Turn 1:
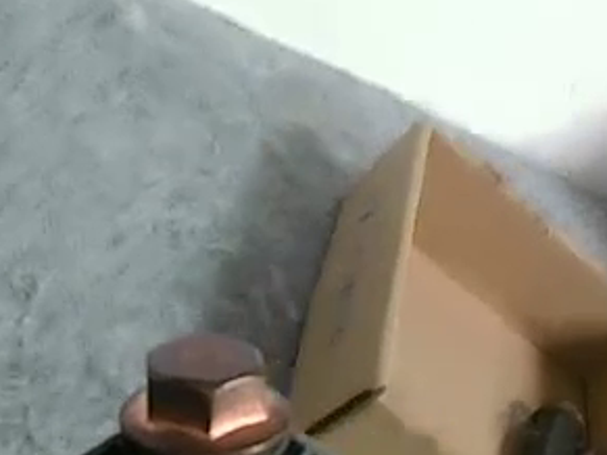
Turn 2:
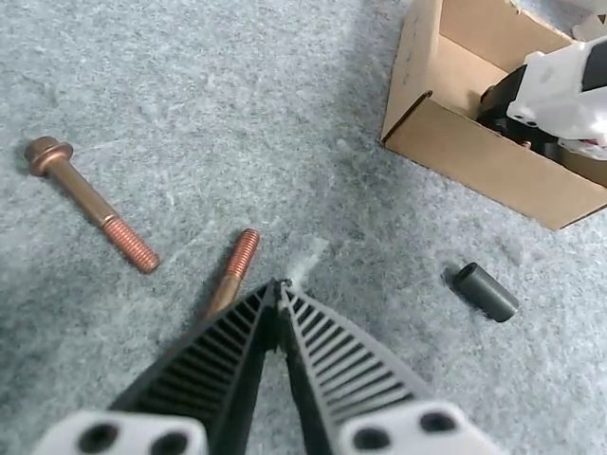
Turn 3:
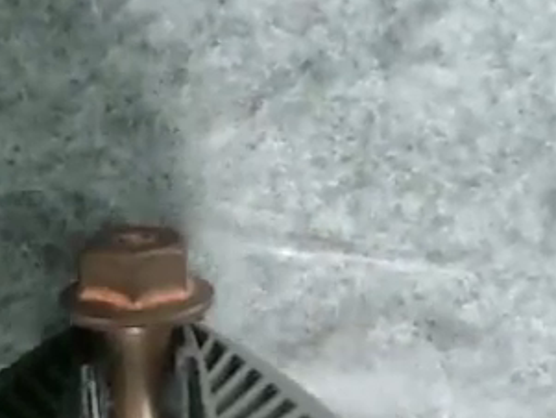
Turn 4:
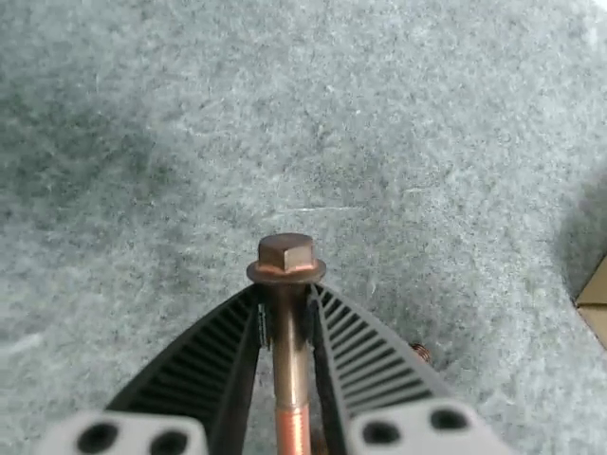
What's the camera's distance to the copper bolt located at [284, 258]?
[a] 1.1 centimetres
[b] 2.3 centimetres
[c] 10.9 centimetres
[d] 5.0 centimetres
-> [c]
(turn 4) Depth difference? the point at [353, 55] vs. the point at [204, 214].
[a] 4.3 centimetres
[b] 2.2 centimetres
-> [a]
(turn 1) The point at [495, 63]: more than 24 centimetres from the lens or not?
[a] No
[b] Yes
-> [b]
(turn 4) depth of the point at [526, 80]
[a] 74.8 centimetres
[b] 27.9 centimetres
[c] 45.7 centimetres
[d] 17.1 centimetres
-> [b]
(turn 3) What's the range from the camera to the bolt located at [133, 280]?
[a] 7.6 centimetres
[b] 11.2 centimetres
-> [b]
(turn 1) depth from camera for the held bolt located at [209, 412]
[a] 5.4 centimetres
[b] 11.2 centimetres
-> [b]
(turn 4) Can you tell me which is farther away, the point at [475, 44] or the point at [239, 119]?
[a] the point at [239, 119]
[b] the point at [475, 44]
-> [b]
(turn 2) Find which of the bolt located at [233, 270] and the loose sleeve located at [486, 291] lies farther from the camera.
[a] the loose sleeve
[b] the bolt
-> [a]
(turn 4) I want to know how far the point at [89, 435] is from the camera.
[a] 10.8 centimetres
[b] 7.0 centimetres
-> [b]
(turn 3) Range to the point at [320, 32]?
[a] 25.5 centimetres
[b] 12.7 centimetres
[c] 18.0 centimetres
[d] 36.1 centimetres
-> [b]
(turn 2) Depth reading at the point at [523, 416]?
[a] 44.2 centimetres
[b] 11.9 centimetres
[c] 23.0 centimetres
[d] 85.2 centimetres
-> [c]
